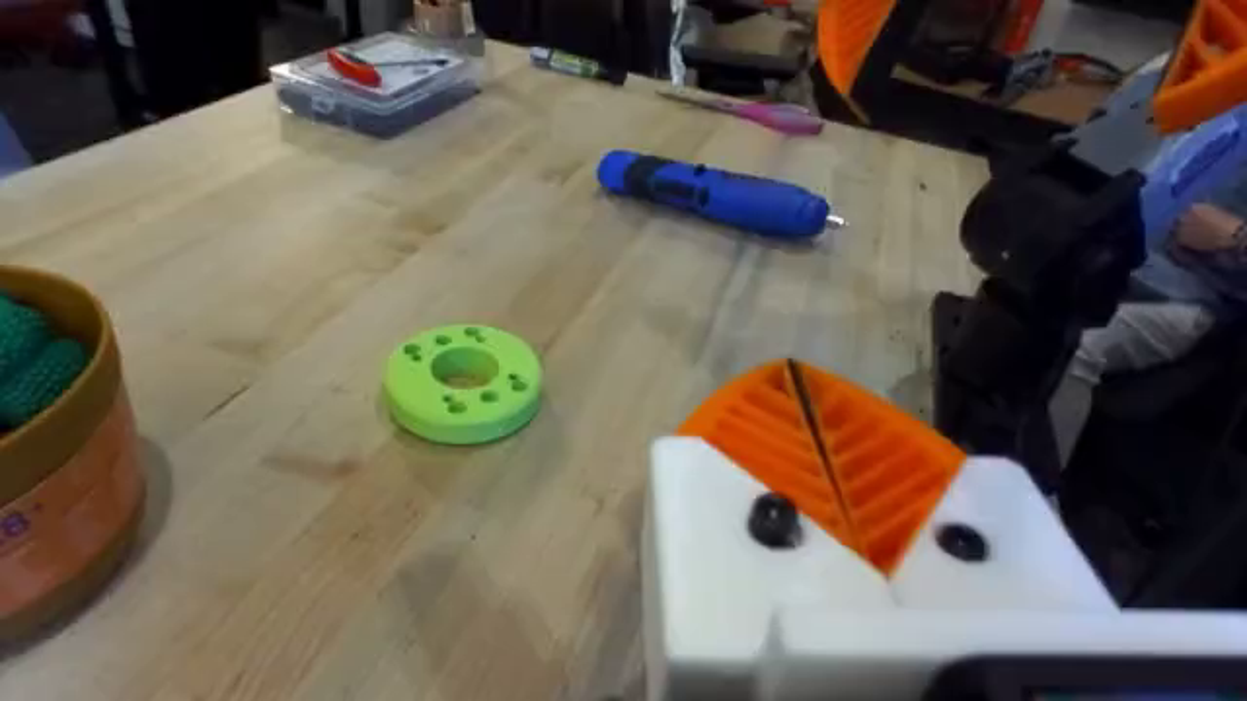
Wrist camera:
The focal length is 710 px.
the blue screwdriver est. width: 2 in
length (the blue screwdriver): 9 in
the blue screwdriver range from camera: 24 in
